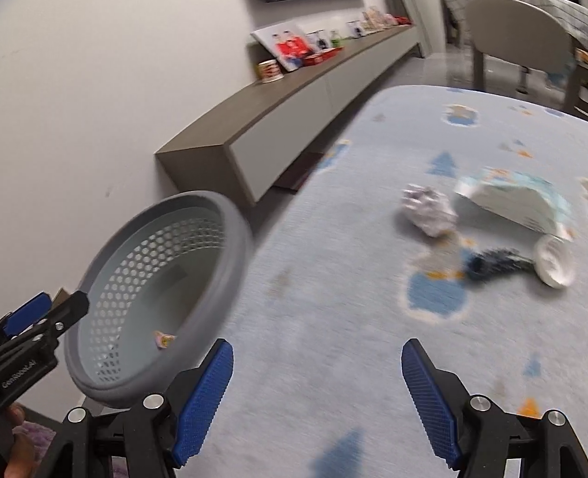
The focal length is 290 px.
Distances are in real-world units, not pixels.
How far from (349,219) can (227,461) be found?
0.713 feet

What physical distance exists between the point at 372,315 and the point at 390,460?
0.319 feet

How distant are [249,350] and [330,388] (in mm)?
66

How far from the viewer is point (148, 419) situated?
61mm

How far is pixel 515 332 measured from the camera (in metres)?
0.14

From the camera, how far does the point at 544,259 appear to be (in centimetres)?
15.3

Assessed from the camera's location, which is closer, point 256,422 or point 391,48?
point 256,422

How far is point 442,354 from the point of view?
0.494ft

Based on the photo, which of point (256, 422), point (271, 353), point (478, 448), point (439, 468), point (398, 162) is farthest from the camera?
point (398, 162)

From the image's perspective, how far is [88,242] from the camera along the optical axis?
64.8cm

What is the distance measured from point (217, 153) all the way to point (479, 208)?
0.59 meters

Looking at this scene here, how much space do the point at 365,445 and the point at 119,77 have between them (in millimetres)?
948

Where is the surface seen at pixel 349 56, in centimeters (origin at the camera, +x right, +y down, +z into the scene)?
(22.1, -81.2, 105.5)

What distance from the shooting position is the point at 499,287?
0.17 meters

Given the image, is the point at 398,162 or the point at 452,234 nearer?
the point at 452,234

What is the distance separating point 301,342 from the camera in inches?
7.33

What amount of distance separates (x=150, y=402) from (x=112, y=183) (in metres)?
0.81

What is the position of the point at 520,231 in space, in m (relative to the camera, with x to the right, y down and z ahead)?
(0.194, -0.014, 0.191)

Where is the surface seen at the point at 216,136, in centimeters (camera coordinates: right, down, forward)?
(-19.7, -26.2, 67.8)

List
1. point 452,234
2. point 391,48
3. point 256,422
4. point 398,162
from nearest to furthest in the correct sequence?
1. point 256,422
2. point 452,234
3. point 398,162
4. point 391,48

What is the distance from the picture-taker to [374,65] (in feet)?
4.25

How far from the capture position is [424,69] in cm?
201.9
